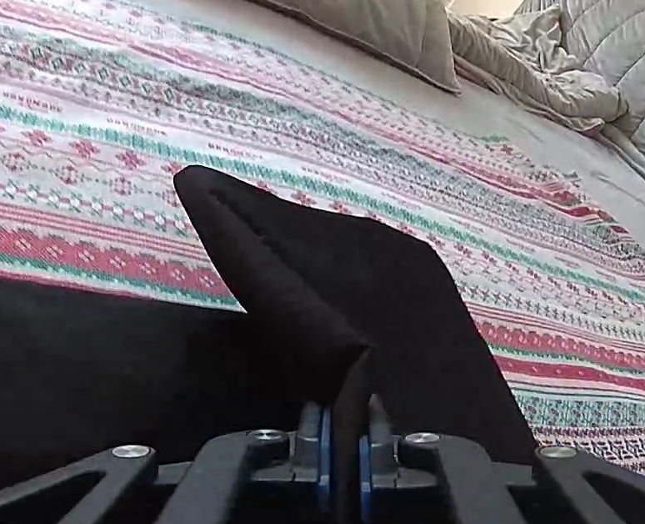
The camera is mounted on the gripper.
### Under 2 inches from the camera, the surface at <588, 479>?
nope

### How far away from the viewer does the surface at <469, 150> sit (inches)? A rough figure will do.
29 inches

### Depth estimate for the surface at <215, 36>, please. In inches, please. A rough figure will do.
25 inches

### quick q: the surface at <139, 96> farther from cam than the surface at <443, 468>?
yep

### is the surface at <255, 166> more distant from the lens than the surface at <43, 227>
yep

